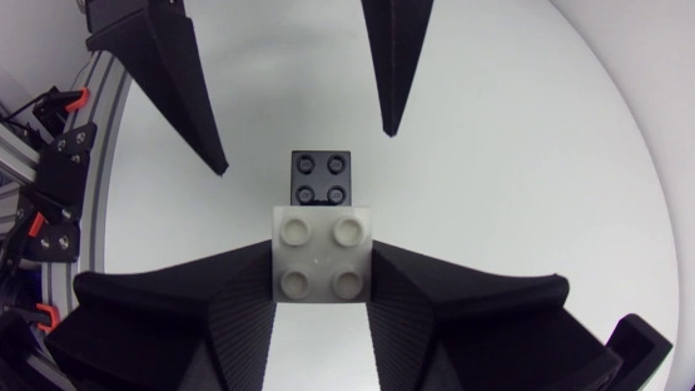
[request] Depth estimate for pixel (385, 321), please. [cm]
[reply] 7.4 cm.
[request] Compute the depth of pixel (356, 351) in camera coordinates. [cm]
[reply] 20.8 cm.
[request] What's the distance to pixel (437, 179) from the camera position (cm)?
[reply] 26.3 cm.
